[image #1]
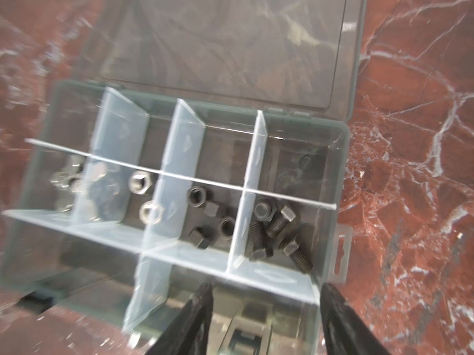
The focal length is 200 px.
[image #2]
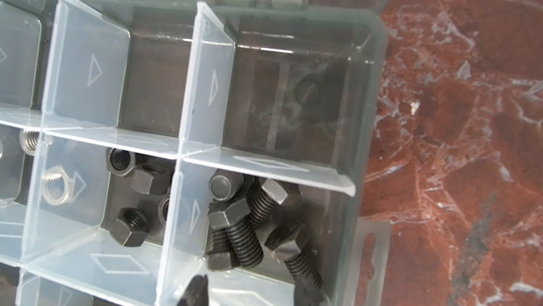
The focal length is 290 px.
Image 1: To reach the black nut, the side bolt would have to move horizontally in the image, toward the left.
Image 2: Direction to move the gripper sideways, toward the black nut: left.
